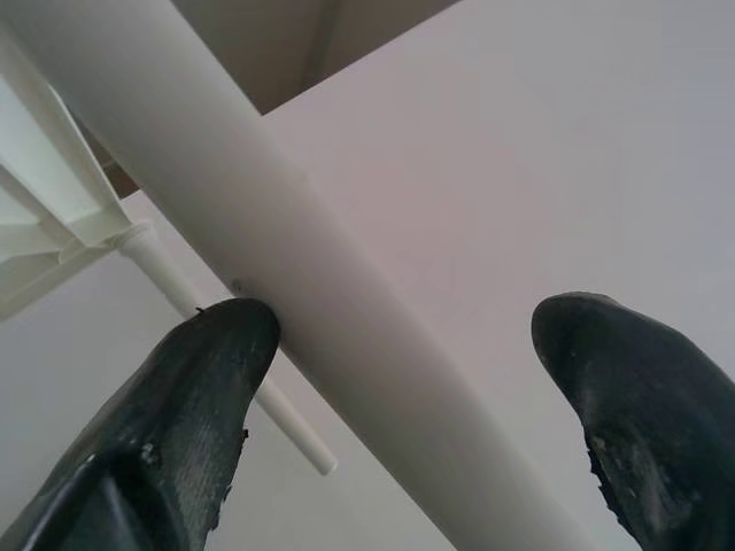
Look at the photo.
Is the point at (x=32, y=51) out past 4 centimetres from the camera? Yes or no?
yes

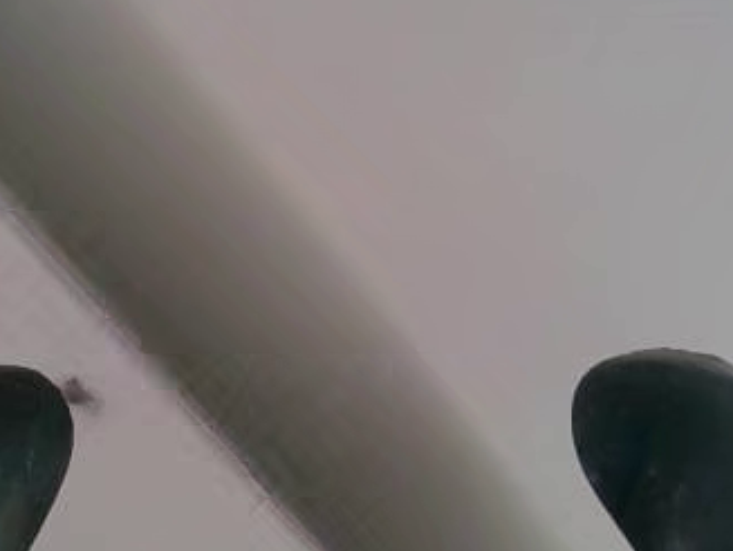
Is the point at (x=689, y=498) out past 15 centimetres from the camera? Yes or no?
no

